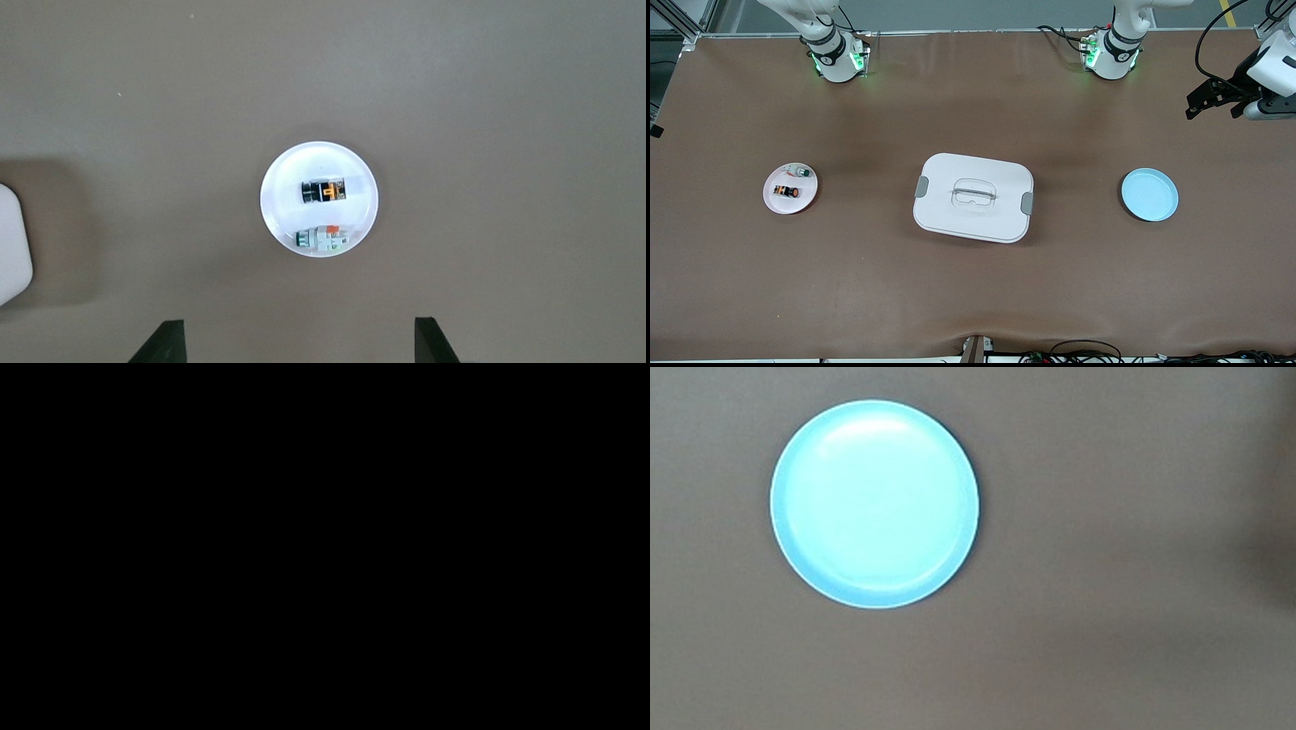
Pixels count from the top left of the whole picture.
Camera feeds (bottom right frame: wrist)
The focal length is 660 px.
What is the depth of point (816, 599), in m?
0.615
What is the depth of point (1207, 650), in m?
0.618
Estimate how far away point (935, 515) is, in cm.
59.6
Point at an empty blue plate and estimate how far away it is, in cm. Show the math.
Position in the image: (876, 503)
Opposite edges: (769, 504), (980, 504)
Size in pixels = 980 - 769 = 211 px
Physical size ~ 18.8 cm
Depth = focal length * physical size / size in pixels = 660 * 18.8 / 211 = 58.8 cm
